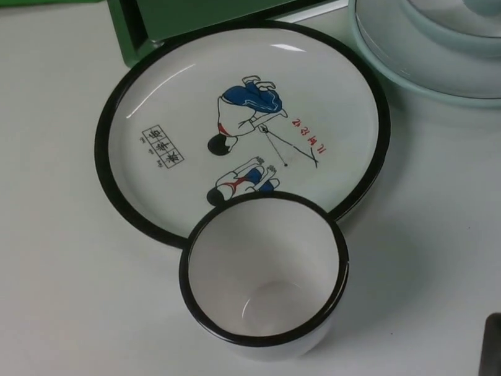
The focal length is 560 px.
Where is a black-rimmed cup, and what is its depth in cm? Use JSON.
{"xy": [264, 257], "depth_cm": 30.1}
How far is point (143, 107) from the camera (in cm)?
38.5
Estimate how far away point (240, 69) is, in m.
0.405
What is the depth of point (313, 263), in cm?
28.9
